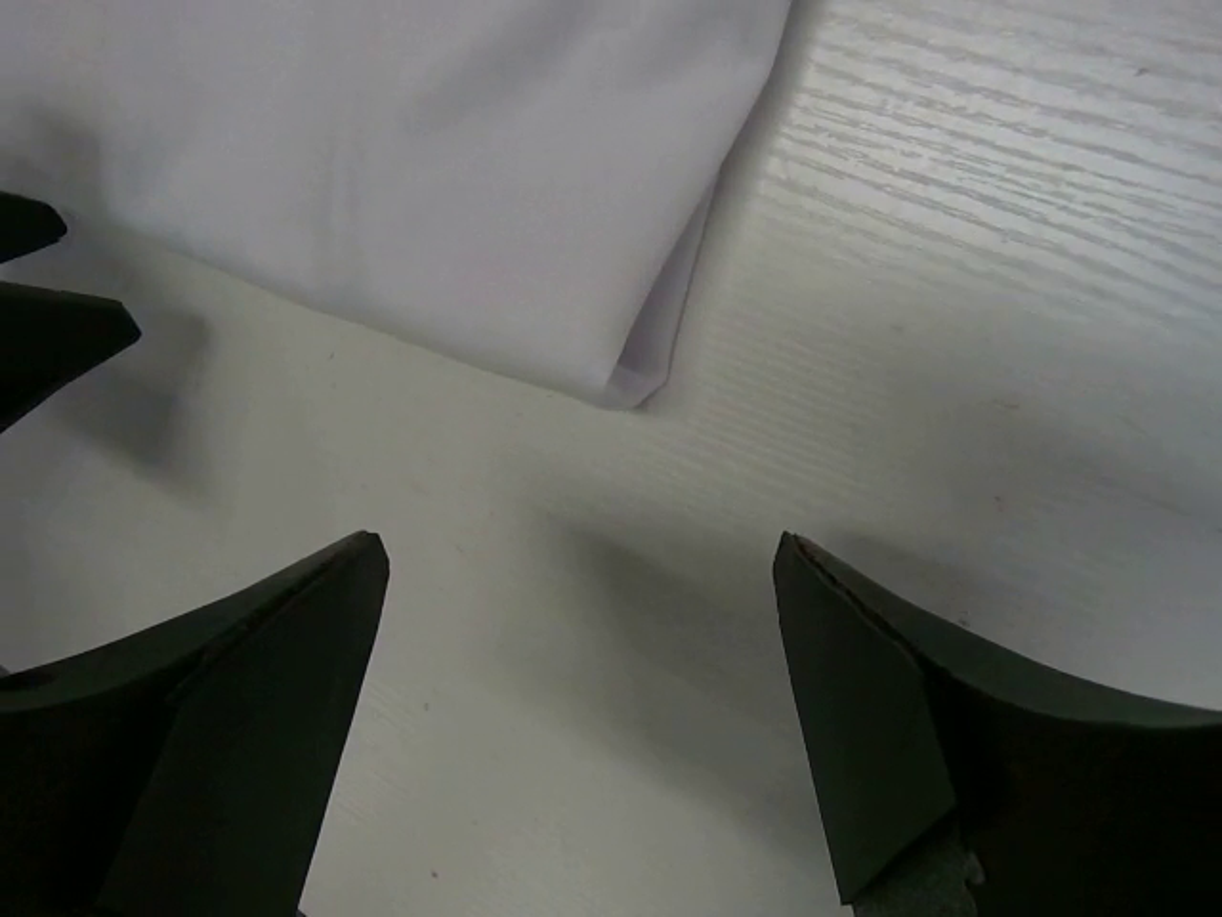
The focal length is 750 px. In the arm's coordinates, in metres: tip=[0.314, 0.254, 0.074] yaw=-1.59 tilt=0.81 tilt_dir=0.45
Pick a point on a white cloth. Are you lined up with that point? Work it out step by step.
White cloth: at (478, 180)
Going straight down, the gripper lands at: (681, 496)
Error right in the picture ≈ -0.061 m
Error up in the picture ≈ 0.084 m
Picture right, in the arm's axes = (cos(yaw), sin(yaw)) = (cos(-1.59), sin(-1.59)) = (-0.019, -1.000)
Picture up, in the arm's axes = (-sin(yaw), cos(yaw)) = (1.000, -0.019)
Move = error right · picture right + error up · picture up = -0.061 · (-0.019, -1.000) + 0.084 · (1.000, -0.019) = (0.085, 0.059) m
Target = tip + move = (0.314, 0.254) + (0.085, 0.059) = (0.399, 0.313) m
Distance to move = √(0.085² + 0.059²) = 0.103 m
Lined up (within 0.02 m)? 0.103 ≥ 0.02, so no
